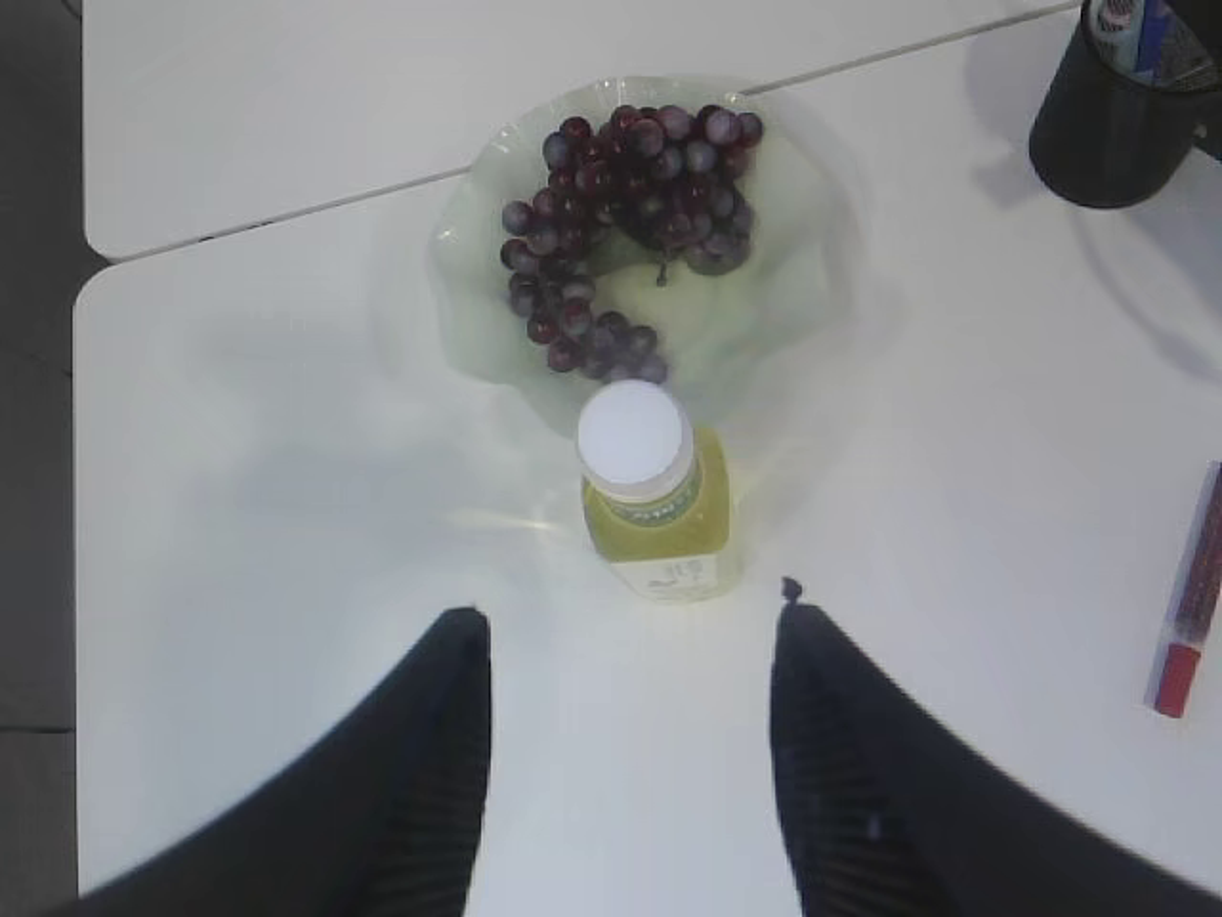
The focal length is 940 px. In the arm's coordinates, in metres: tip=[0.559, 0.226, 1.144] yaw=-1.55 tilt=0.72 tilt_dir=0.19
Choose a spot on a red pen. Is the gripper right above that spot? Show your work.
Red pen: at (1186, 640)
Where the gripper would land: (729, 739)
Gap right in the picture ≈ 0.221 m
Gap up in the picture ≈ 0.047 m
Picture right, in the arm's axes = (cos(yaw), sin(yaw)) = (cos(-1.55), sin(-1.55)) = (0.021, -1.000)
Picture up, in the arm's axes = (-sin(yaw), cos(yaw)) = (1.000, 0.021)
Move = gap right × picture right + gap up × picture up = 0.221 × (0.021, -1.000) + 0.047 × (1.000, 0.021) = (0.052, -0.220) m
New position = tip + move = (0.559, 0.226) + (0.052, -0.220) = (0.611, 0.006) m
Distance to move = √(0.052² + (-0.220)²) = 0.226 m
Lined up (within 0.02 m)? 0.226 ≥ 0.02, so no
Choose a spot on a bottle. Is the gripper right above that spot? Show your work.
Bottle: at (655, 488)
Where the gripper would land: (729, 739)
Gap right in the picture ≈ -0.016 m
Gap up in the picture ≈ 0.077 m
Picture right, in the arm's axes = (cos(yaw), sin(yaw)) = (cos(-1.55), sin(-1.55)) = (0.021, -1.000)
Picture up, in the arm's axes = (-sin(yaw), cos(yaw)) = (1.000, 0.021)
Move = gap right × picture right + gap up × picture up = -0.016 × (0.021, -1.000) + 0.077 × (1.000, 0.021) = (0.077, 0.018) m
New position = tip + move = (0.559, 0.226) + (0.077, 0.018) = (0.636, 0.244) m
Distance to move = √(0.077² + 0.018²) = 0.079 m
Lined up (within 0.02 m)? 0.079 ≥ 0.02, so no
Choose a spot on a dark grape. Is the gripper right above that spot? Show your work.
Dark grape: at (566, 352)
Where the gripper would land: (729, 739)
Gap right in the picture ≈ -0.084 m
Gap up in the picture ≈ 0.206 m
Picture right, in the arm's axes = (cos(yaw), sin(yaw)) = (cos(-1.55), sin(-1.55)) = (0.021, -1.000)
Picture up, in the arm's axes = (-sin(yaw), cos(yaw)) = (1.000, 0.021)
Move = gap right × picture right + gap up × picture up = -0.084 × (0.021, -1.000) + 0.206 × (1.000, 0.021) = (0.204, 0.088) m
New position = tip + move = (0.559, 0.226) + (0.204, 0.088) = (0.763, 0.314) m
Distance to move = √(0.204² + 0.088²) = 0.222 m
Lined up (within 0.02 m)? 0.222 ≥ 0.02, so no
